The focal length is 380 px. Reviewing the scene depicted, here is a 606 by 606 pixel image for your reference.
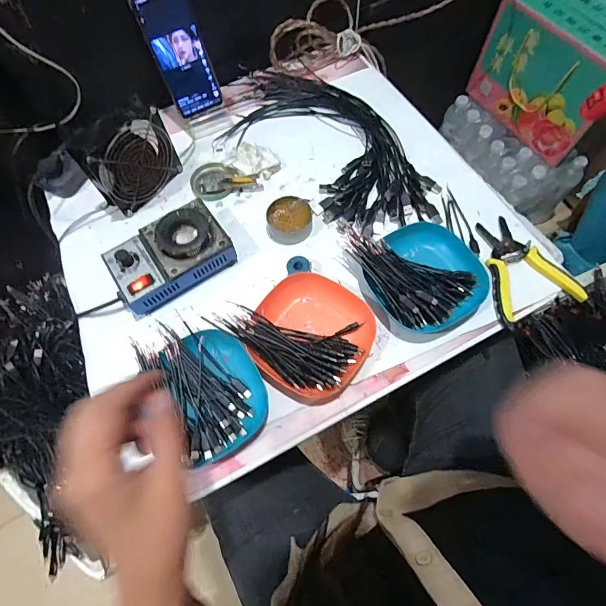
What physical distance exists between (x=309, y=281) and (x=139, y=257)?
8.72 inches

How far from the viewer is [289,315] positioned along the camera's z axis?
18.76 inches

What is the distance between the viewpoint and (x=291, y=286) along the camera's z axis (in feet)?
1.567

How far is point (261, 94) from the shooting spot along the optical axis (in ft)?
2.123

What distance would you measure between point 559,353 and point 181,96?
2.529 feet

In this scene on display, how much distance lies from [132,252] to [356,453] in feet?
1.908

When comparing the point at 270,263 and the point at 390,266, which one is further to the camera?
the point at 270,263

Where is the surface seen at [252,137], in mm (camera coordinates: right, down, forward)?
(-81, -266, 604)

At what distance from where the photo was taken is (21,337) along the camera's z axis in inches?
27.17

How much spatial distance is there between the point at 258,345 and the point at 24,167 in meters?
0.475

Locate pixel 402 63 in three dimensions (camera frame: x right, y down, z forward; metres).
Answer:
(0.267, -0.639, 1.003)

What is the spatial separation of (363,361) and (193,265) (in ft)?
0.796

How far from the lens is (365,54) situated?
673 mm

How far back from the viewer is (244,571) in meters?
0.489

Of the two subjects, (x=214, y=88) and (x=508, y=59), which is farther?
(x=508, y=59)

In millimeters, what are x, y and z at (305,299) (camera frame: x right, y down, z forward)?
(3, -4, 478)

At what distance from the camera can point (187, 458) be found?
1.299 ft

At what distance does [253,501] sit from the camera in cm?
49.9

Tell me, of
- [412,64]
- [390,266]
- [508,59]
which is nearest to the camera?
[390,266]

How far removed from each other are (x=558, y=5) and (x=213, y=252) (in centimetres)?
88.0

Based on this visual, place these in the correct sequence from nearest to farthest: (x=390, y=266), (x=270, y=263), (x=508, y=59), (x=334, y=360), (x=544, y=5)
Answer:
(x=334, y=360) < (x=390, y=266) < (x=270, y=263) < (x=544, y=5) < (x=508, y=59)

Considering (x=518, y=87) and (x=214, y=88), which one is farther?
(x=518, y=87)

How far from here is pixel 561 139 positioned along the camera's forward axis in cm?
84.6
